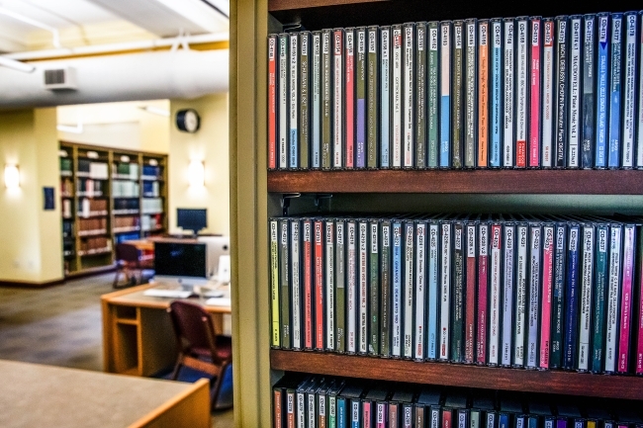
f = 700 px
Let me know the length of the cd spine label located at (x=575, y=92). -> 120 mm
Estimate the actual length of the cd spine located at (x=589, y=92). -> 122 mm
